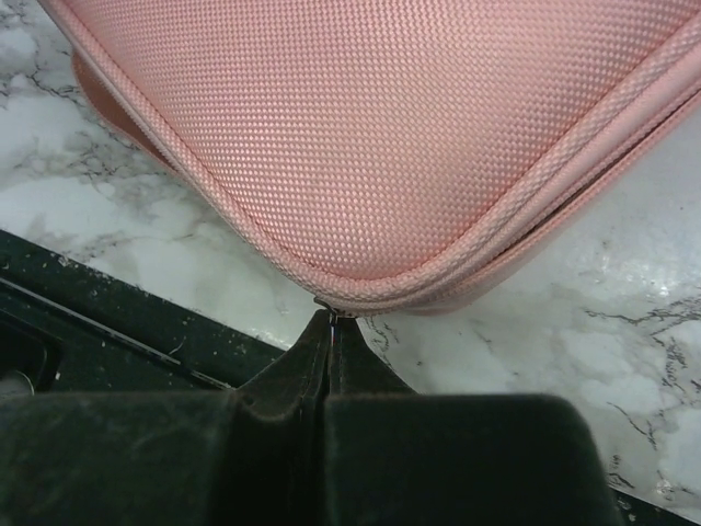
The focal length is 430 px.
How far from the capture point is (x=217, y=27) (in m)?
0.106

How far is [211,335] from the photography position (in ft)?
0.711

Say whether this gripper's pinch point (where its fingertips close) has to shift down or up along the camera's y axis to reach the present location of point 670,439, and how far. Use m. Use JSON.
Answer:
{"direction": "down", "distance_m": 0.045}

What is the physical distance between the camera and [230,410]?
38 millimetres

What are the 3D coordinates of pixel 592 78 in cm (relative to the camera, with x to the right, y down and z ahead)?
(5.0, -4.0, 9.0)

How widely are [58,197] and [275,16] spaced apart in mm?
212

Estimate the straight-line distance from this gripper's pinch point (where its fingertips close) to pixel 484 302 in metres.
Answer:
0.068

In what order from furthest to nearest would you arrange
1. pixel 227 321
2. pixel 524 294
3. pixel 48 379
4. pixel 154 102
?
pixel 48 379 > pixel 227 321 > pixel 524 294 > pixel 154 102

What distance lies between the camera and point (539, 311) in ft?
0.568

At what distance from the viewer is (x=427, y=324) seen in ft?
0.605

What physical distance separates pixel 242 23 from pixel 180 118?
0.028 m

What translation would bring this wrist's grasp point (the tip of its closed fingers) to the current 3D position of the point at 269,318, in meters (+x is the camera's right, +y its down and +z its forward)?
(-0.034, 0.005, 0.055)

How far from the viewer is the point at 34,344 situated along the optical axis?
0.236 metres

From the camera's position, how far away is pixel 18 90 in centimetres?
26.6

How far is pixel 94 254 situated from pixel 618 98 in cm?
24.8

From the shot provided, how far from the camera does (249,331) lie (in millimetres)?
205

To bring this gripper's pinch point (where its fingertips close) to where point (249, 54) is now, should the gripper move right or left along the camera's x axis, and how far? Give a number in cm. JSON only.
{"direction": "left", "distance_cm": 1.9}

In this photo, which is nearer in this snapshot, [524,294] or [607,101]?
[607,101]

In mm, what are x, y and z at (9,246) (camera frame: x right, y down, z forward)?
(-222, -12, 274)

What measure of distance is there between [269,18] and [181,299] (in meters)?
0.153

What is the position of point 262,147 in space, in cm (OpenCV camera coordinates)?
(-2.1, -2.7, 9.9)

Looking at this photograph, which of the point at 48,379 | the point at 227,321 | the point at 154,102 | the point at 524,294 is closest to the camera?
the point at 154,102

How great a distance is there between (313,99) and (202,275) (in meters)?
0.142

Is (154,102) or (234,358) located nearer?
(154,102)

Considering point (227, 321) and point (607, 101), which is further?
point (227, 321)

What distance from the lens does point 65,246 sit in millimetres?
242

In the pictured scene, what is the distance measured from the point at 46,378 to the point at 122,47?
0.198 m
